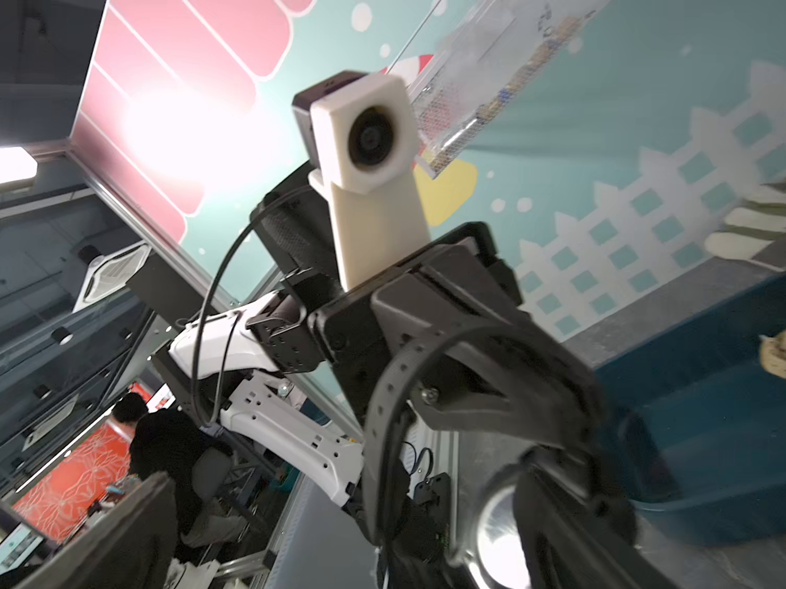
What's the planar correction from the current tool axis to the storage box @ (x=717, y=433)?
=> It's 34 centimetres to the right and 16 centimetres down in the gripper's frame.
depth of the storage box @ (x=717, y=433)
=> Maybe 32 centimetres.
